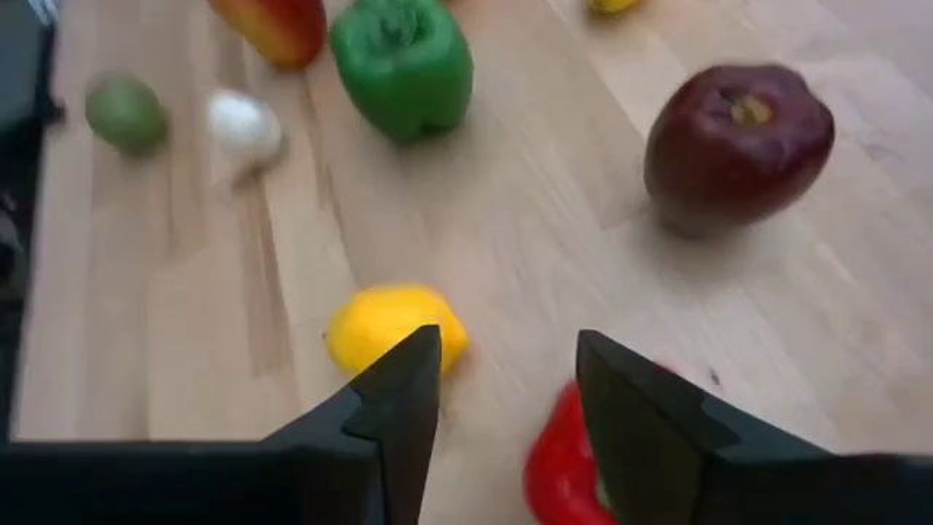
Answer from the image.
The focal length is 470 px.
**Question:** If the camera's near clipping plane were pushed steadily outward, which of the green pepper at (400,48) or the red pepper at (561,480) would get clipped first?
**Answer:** The red pepper

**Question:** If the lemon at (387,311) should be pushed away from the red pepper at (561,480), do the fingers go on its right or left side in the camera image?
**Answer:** Right

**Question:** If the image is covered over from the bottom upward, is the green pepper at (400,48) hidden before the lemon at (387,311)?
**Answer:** No

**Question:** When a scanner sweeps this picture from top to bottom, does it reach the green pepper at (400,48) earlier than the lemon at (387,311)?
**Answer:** Yes

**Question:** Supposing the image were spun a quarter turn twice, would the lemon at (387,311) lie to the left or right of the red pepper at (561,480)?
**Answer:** Right

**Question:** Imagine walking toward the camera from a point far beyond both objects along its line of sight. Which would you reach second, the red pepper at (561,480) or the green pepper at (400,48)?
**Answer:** The red pepper

